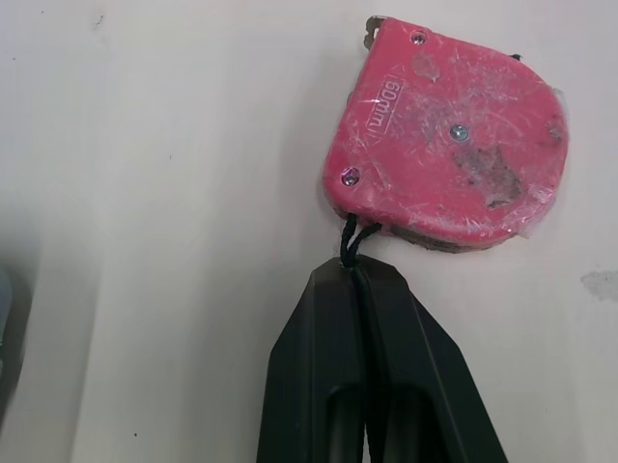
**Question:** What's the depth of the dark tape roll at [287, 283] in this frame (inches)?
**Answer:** Dark tape roll not found

**Question:** How far from the camera would you say the spot at pixel [510, 373] is (inches)?
**Answer:** 4 inches

**Question:** Camera-to-red tape measure at [454, 146] range (inches)?
**Answer:** 4 inches

**Question:** how about the spot at pixel [190, 306], is it farther than 9 inches from the camera
**Answer:** No

